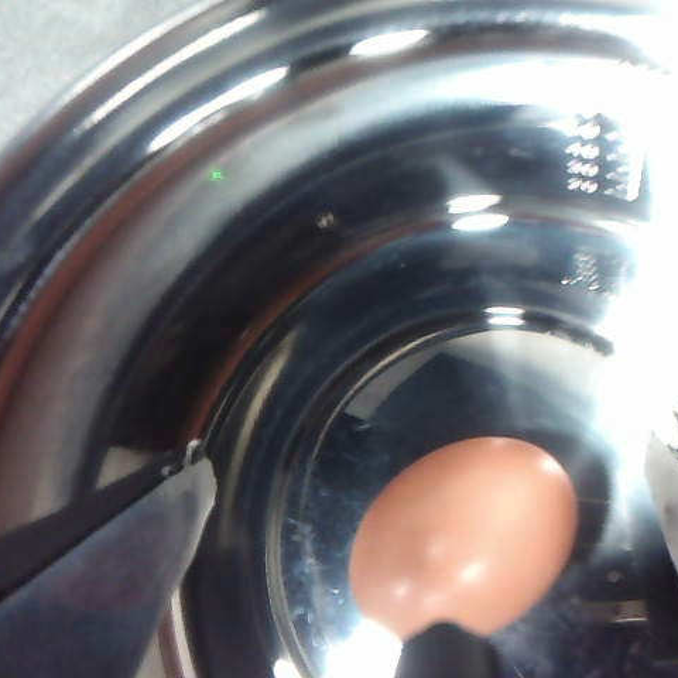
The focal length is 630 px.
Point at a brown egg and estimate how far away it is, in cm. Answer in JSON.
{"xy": [465, 531], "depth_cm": 13.5}
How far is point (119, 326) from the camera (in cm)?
15.6
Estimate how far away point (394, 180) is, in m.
0.160
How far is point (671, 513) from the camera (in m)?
0.123
